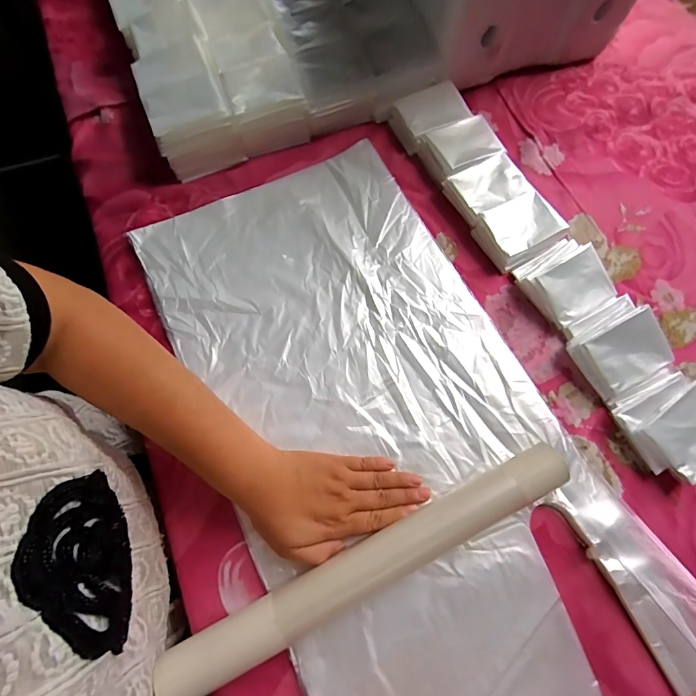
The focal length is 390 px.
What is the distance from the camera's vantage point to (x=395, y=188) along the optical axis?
482mm

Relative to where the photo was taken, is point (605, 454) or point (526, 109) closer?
point (605, 454)

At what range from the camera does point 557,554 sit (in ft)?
1.158

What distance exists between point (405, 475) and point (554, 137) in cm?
47.5

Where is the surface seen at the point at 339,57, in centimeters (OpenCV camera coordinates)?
(-1.0, -35.5, 47.8)

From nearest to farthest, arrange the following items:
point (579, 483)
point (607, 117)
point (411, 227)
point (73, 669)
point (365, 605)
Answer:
1. point (73, 669)
2. point (365, 605)
3. point (579, 483)
4. point (411, 227)
5. point (607, 117)

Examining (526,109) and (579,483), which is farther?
(526,109)

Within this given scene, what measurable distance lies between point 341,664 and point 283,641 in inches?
2.23

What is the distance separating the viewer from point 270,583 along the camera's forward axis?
331 millimetres

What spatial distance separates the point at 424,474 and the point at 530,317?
21.1cm

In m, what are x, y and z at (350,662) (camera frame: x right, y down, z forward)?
(0.002, 0.252, 0.313)

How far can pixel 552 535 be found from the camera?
0.357m

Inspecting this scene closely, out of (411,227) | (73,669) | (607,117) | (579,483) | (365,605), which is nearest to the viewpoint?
(73,669)

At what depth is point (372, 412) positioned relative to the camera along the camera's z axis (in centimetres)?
38.5

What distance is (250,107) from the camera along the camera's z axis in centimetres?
45.9

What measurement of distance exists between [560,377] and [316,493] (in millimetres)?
277

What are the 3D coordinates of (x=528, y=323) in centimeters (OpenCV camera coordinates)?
(19.9, -2.7, 43.1)

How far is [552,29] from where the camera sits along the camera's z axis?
1.618 feet

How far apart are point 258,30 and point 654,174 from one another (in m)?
0.535

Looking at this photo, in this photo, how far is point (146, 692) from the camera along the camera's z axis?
26.5 cm

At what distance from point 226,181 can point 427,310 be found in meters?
0.295

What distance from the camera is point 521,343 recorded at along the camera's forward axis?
421 millimetres
